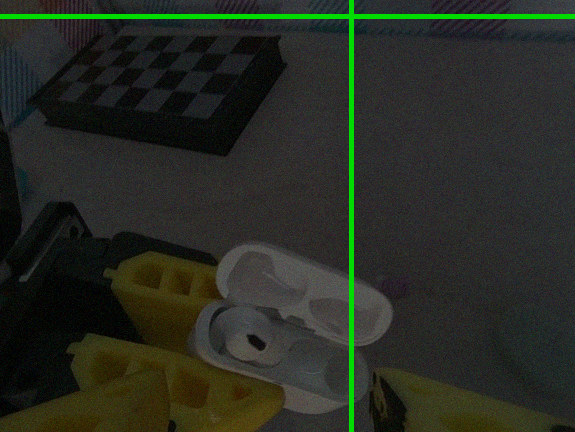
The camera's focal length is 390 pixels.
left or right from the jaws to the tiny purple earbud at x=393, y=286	Right
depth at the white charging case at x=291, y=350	124 mm
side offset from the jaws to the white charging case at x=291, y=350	8 mm to the right
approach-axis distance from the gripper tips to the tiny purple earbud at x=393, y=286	195 mm
